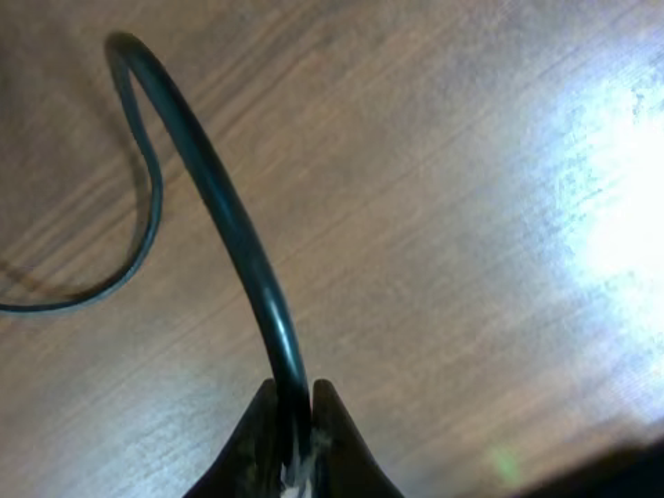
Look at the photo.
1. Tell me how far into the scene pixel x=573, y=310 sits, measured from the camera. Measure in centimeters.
Estimated at 26 cm.
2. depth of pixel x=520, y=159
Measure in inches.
Maybe 9 in.
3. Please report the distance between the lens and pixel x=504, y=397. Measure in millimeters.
About 283 mm.
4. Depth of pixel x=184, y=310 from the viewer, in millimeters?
Pixel x=184, y=310 sits about 256 mm away.
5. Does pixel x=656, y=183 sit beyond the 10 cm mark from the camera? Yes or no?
Yes.
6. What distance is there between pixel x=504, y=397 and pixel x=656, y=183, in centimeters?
Around 14 cm, point to point.
